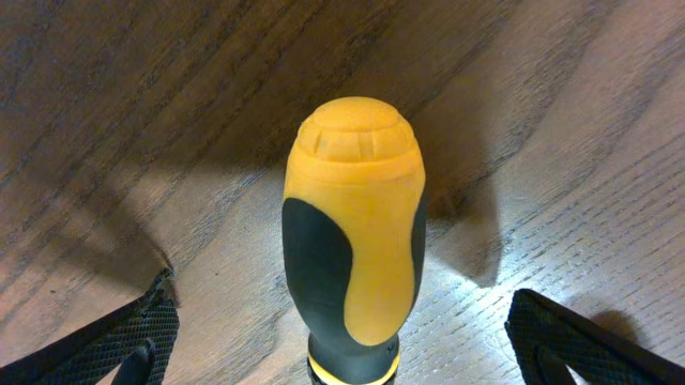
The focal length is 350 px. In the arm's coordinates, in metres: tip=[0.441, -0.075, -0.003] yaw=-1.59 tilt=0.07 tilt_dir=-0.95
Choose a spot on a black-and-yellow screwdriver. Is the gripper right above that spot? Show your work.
Black-and-yellow screwdriver: at (355, 176)
Going straight down, the gripper lands at: (338, 318)
Error right in the picture ≈ 0.001 m
Error up in the picture ≈ 0.049 m
Picture right, in the arm's axes = (cos(yaw), sin(yaw)) = (cos(-1.59), sin(-1.59)) = (-0.019, -1.000)
Picture up, in the arm's axes = (-sin(yaw), cos(yaw)) = (1.000, -0.019)
Move = error right * picture right + error up * picture up = 0.001 * (-0.019, -1.000) + 0.049 * (1.000, -0.019) = (0.049, -0.002) m
New position = tip + move = (0.441, -0.075) + (0.049, -0.002) = (0.490, -0.077) m
Length of the move = sqrt(0.049^2 + (-0.002)^2) = 0.049 m
Lined up (within 0.02 m)? 0.049 >= 0.02, so no
